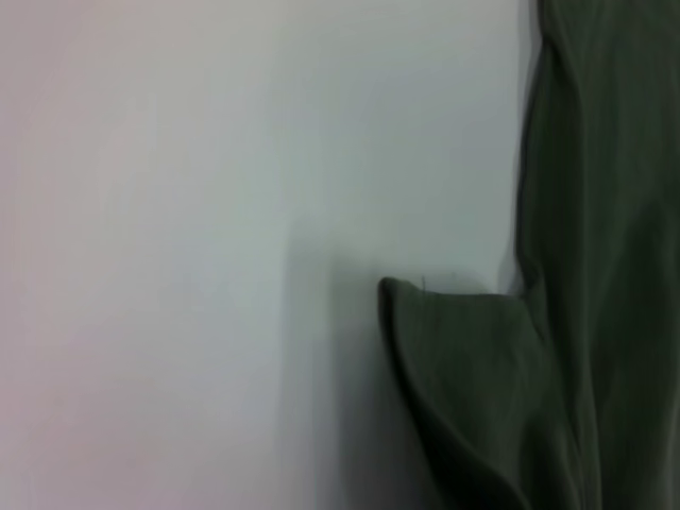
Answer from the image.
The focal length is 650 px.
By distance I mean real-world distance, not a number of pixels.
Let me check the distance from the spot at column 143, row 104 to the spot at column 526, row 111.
Around 17.8 cm

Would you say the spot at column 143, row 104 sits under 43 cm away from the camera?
Yes

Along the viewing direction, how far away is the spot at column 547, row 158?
Around 28.9 cm

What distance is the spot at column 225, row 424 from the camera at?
Around 17.8 cm

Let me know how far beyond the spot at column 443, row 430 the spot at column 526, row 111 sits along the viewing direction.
Around 7.3 cm

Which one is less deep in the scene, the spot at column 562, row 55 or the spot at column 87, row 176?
The spot at column 87, row 176

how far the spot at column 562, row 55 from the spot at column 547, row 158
Around 5.8 cm

